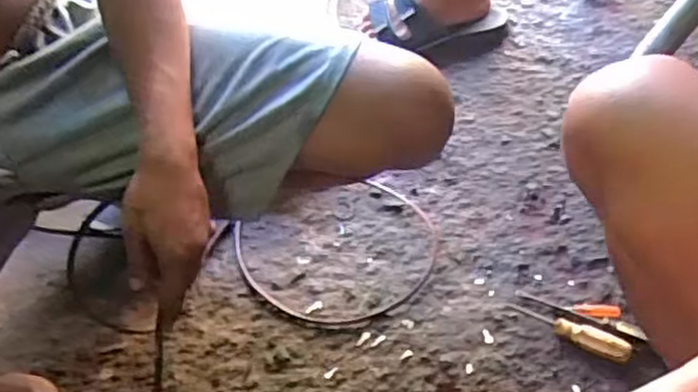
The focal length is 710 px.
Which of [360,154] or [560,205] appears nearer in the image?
[360,154]

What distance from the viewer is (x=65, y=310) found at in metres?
1.00

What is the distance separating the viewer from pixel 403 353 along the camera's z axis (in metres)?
0.86

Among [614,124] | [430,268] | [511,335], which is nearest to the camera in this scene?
[614,124]

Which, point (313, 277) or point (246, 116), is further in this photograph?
point (313, 277)

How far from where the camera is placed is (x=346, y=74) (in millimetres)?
739

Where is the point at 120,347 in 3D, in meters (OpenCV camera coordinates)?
(-0.275, 0.191, 0.948)

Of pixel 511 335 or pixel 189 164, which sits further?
pixel 511 335

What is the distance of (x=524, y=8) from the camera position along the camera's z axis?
47.61 inches

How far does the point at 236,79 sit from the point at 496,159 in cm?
42.4

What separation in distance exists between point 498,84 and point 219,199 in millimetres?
521

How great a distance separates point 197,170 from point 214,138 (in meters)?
0.04

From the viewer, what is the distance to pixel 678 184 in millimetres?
444

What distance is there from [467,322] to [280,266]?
266mm

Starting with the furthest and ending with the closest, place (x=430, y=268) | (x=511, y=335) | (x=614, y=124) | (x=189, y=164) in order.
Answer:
(x=430, y=268) → (x=511, y=335) → (x=189, y=164) → (x=614, y=124)

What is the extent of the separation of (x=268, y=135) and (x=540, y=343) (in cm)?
39.5

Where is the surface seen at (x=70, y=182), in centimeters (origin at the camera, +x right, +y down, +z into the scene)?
(-26.1, -1.0, 76.4)

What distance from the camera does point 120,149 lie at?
2.508ft

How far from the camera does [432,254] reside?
951 mm

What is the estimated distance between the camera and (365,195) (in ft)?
3.39

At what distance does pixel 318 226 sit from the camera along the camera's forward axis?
1.02m

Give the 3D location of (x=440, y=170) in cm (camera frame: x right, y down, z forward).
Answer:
(13.6, -3.7, 103.3)

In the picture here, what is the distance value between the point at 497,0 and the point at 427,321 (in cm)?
64.3
